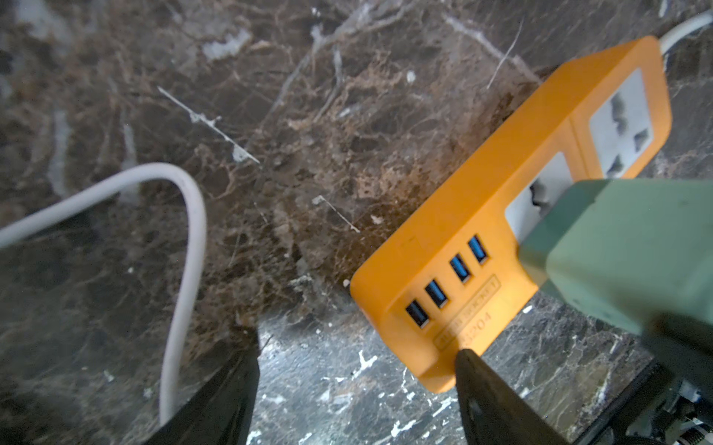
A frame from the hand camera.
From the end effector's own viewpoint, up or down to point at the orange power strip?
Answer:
Up.
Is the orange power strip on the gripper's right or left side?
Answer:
Right.
